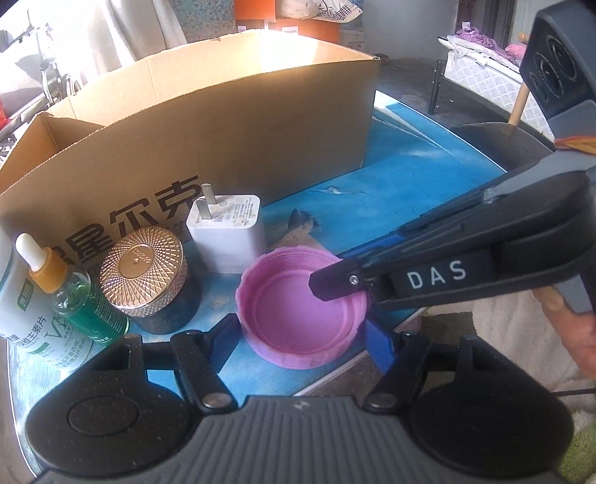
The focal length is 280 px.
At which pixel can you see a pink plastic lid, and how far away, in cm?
(298,319), 14.9 cm

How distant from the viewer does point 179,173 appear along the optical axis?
0.547 feet

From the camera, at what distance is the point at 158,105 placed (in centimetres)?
12.7

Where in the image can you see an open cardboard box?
(222,147)

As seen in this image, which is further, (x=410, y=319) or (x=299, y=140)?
(x=299, y=140)

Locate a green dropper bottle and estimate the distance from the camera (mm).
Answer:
[73,293], 117 mm

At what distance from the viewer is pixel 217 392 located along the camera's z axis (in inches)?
2.46

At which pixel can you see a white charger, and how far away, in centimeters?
(226, 233), 16.0 centimeters

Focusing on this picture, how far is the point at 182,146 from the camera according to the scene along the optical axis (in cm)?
15.5

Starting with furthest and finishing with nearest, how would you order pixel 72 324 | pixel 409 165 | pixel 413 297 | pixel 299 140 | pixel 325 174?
pixel 409 165 → pixel 325 174 → pixel 299 140 → pixel 72 324 → pixel 413 297

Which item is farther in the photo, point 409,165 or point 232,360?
point 409,165

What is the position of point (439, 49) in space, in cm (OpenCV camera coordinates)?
(179.3, -249.9, 262.4)

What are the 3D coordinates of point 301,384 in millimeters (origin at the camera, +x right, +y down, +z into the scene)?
(2, 81, 146)

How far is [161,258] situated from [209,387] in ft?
0.340

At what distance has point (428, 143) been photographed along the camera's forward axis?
320mm

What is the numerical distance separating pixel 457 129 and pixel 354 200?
0.433 metres

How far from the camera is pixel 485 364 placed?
68 millimetres

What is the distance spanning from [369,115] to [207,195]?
0.511 ft

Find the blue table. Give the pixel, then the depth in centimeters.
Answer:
[410, 185], 26.0 centimeters

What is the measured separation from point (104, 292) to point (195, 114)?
11.6 cm

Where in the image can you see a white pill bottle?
(20, 316)

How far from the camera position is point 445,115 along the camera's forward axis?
1.510 meters

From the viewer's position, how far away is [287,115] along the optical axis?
18.2 centimetres
